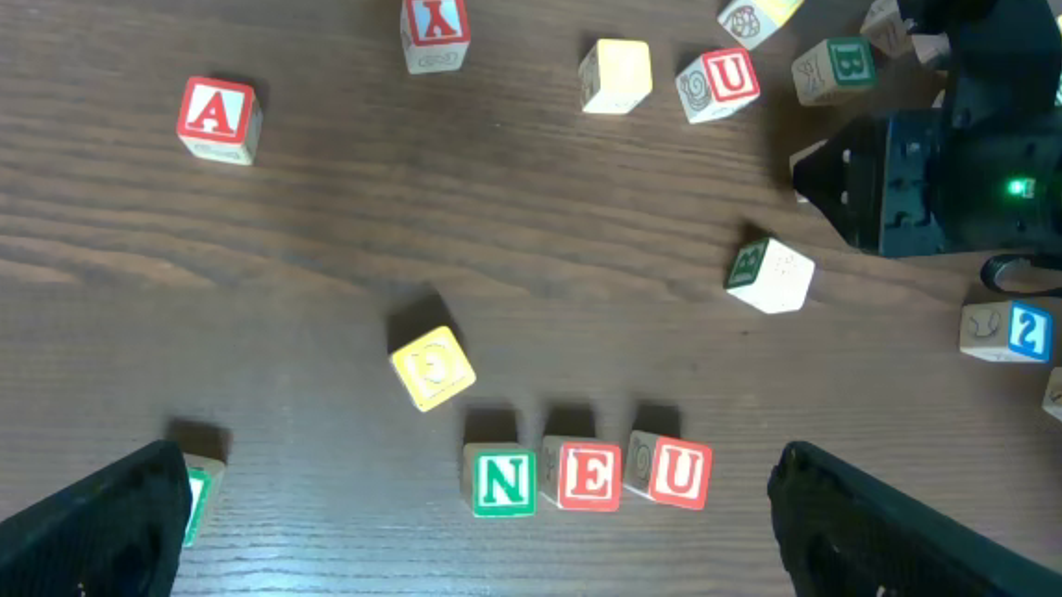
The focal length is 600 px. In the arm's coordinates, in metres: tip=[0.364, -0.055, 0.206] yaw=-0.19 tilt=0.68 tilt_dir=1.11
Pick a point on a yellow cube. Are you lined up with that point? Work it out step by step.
Yellow cube: pixel (430, 366)
Where the gripper would land, going straight down: (381, 412)
Gap right in the image ≈ 0.020 m
Gap up in the image ≈ 0.023 m
Image right, in the arm's axes = (cos(yaw), sin(yaw)) = (cos(-0.19), sin(-0.19)) = (0.982, -0.189)
Image up, in the arm's axes = (-sin(yaw), cos(yaw)) = (0.189, 0.982)
Move = gap right × image right + gap up × image up = 0.020 × (0.982, -0.189) + 0.023 × (0.189, 0.982) = (0.024, 0.019) m
Goal = tip + move = (0.364, -0.055) + (0.024, 0.019) = (0.388, -0.036) m
Length of the move = √(0.024² + 0.019²) = 0.031 m
Lined up (within 0.02 m)? 0.031 ≥ 0.02, so no
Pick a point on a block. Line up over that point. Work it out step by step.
Block: pixel (1009, 330)
Where the gripper would land, going straight down: (381, 412)
Gap right in the image ≈ 0.355 m
Gap up in the image ≈ 0.048 m
Image right, in the arm's axes = (cos(yaw), sin(yaw)) = (cos(-0.19), sin(-0.19)) = (0.982, -0.189)
Image up, in the arm's axes = (-sin(yaw), cos(yaw)) = (0.189, 0.982)
Move = gap right × image right + gap up × image up = 0.355 × (0.982, -0.189) + 0.048 × (0.189, 0.982) = (0.358, -0.020) m
Goal = tip + move = (0.364, -0.055) + (0.358, -0.020) = (0.722, -0.075) m
Length of the move = √(0.358² + (-0.020)²) = 0.359 m
Already lined up (within 0.02 m)? 0.359 ≥ 0.02, so no
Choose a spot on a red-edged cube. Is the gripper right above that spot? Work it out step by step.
Red-edged cube: pixel (579, 460)
Where the gripper would land, going straight down: (381, 412)
Gap right in the image ≈ 0.091 m
Gap up in the image ≈ -0.020 m
Image right, in the arm's axes = (cos(yaw), sin(yaw)) = (cos(-0.19), sin(-0.19)) = (0.982, -0.189)
Image up, in the arm's axes = (-sin(yaw), cos(yaw)) = (0.189, 0.982)
Move = gap right × image right + gap up × image up = 0.091 × (0.982, -0.189) + (-0.020) × (0.189, 0.982) = (0.086, -0.037) m
Goal = tip + move = (0.364, -0.055) + (0.086, -0.037) = (0.450, -0.092) m
Length of the move = √(0.086² + (-0.037)²) = 0.094 m
Lined up (within 0.02 m)? 0.094 ≥ 0.02, so no
